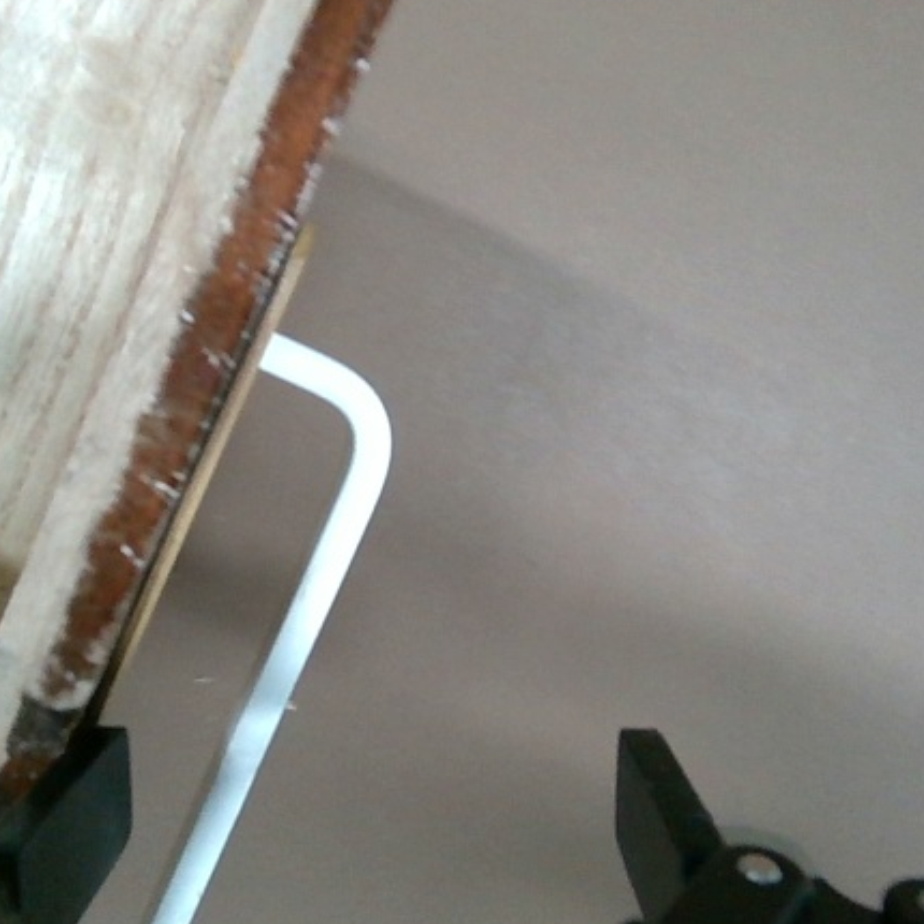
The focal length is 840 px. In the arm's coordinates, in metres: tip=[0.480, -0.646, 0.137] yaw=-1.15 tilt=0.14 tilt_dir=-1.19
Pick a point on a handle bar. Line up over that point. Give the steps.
Handle bar: at (321, 557)
Going straight down, the gripper lands at: (339, 593)
Gap right in the image ≈ -0.006 m
Gap up in the image ≈ 0.014 m
Image right, in the arm's axes = (cos(yaw), sin(yaw)) = (cos(-1.15), sin(-1.15)) = (0.408, -0.913)
Image up, in the arm's axes = (-sin(yaw), cos(yaw)) = (0.913, 0.408)
Move = gap right × image right + gap up × image up = -0.006 × (0.408, -0.913) + 0.014 × (0.913, 0.408) = (0.010, 0.011) m
New position = tip + move = (0.480, -0.646) + (0.010, 0.011) = (0.490, -0.635) m
Distance to move = √(0.010² + 0.011²) = 0.015 m
Lined up before moving (within 0.02 m)? 0.015 < 0.02, so yes
